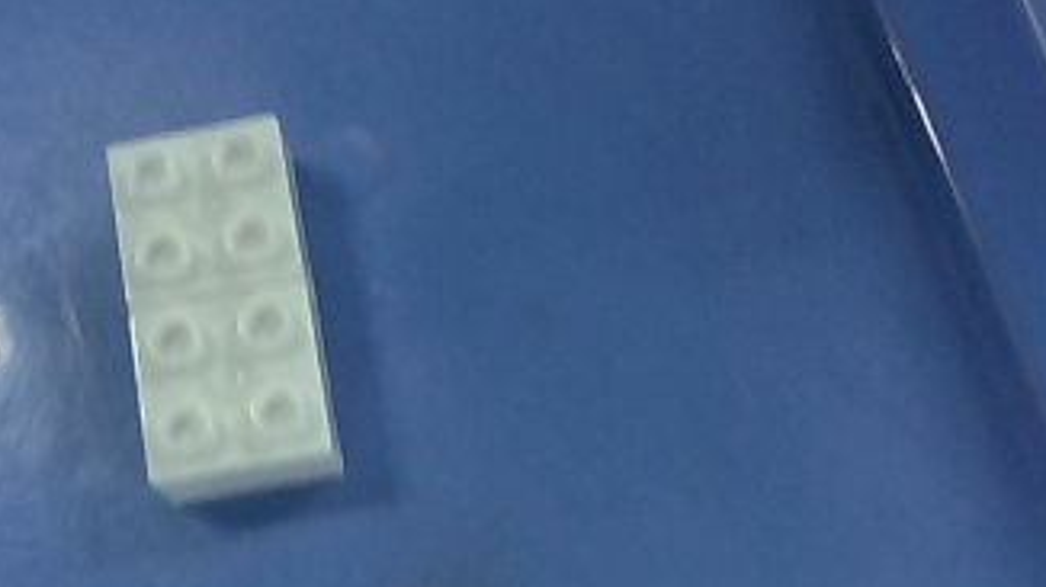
> Which half of the frame is the worse place to drop a tool that must not touch the part of the blue tray at 829,508, right or left?
Right
> The block at 216,280 gets reached by a sideways scan starting at the image centre if the scan goes which way, left or right?
Left
> From which side should air be blown at the blue tray at 829,508 to move it toward the photo's middle, right or left?
Right
